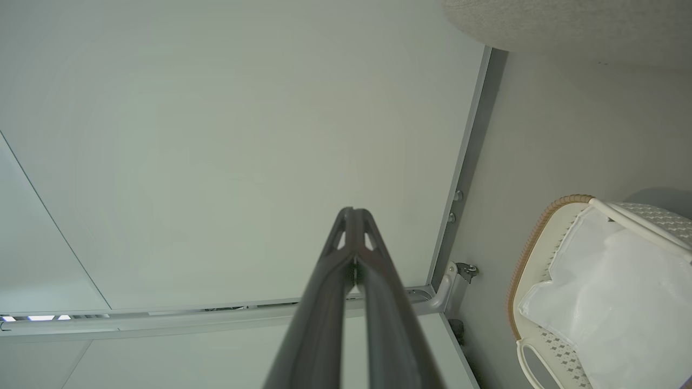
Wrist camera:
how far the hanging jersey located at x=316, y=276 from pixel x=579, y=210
No hanging jersey visible.

